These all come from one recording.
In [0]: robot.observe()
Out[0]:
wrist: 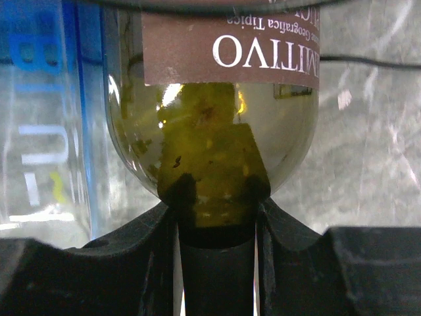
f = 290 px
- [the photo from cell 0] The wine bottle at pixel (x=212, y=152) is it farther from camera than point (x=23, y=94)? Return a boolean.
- False
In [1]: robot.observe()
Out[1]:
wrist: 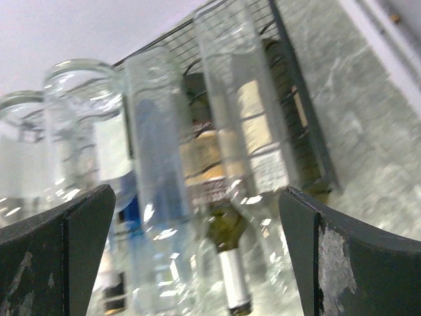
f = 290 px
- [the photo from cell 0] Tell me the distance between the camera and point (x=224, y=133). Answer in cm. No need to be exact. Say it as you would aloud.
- Eight centimetres.
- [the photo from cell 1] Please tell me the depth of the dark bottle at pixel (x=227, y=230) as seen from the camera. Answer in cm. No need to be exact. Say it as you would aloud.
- Thirty-three centimetres.
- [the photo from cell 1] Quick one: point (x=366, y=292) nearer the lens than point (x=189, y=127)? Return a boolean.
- True
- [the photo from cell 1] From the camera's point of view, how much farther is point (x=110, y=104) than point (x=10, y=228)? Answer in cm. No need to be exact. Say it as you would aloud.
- Twenty-five centimetres.
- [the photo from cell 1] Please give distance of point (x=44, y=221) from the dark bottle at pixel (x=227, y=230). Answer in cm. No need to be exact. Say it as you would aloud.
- Twenty-five centimetres.
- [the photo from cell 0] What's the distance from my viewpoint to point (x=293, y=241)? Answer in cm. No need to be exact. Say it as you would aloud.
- Seven centimetres.
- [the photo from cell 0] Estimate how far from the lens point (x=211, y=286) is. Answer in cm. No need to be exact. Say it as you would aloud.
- Ten centimetres.
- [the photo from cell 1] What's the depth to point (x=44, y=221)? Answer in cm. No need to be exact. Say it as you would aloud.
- Nine centimetres.
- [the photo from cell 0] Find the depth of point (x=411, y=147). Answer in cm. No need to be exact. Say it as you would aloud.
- Sixteen centimetres.
